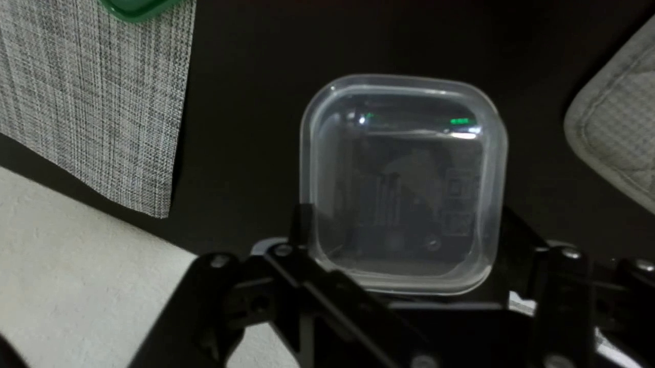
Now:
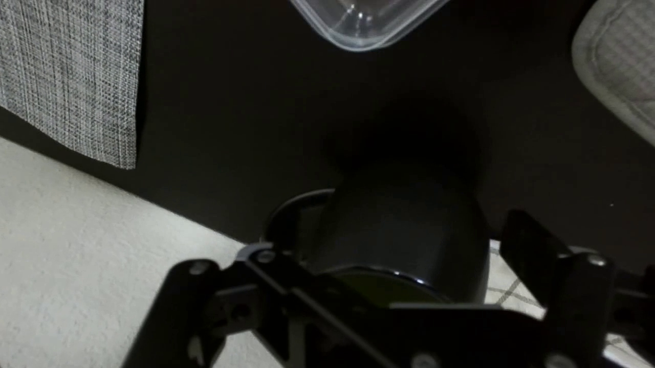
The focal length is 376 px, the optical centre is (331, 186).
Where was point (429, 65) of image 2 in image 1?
hidden
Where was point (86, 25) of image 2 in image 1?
[134, 97]
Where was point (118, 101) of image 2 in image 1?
[158, 160]
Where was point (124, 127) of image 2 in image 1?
[161, 182]
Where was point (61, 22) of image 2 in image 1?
[113, 94]
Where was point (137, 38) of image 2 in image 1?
[179, 108]
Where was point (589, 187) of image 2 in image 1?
[590, 244]
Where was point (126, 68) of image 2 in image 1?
[167, 133]
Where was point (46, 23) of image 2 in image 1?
[100, 95]
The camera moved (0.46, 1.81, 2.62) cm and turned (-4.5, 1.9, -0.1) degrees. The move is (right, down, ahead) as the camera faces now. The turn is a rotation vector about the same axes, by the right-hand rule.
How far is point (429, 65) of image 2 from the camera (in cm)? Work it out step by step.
In image 1: hidden, so can't triangulate
Depth ~ 21.4 cm
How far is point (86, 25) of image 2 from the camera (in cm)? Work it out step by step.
In image 1: (134, 97)
Lens distortion: small
With the camera's turn undone = (134, 97) rotated by (4.5, -1.9, 0.1) degrees = (113, 63)
Disparity in y = 63 - 25 = 38 px
Pixels from centre = 63 - 186 = -123 px
Depth = (focal length * move down - pixels from centre * move ahead) / disparity = (376 * 1.81 - (-123) * 2.62) / 38 = (680.56 - (-322.26)) / 38 = 1002.82 / 38 = 26.4 cm
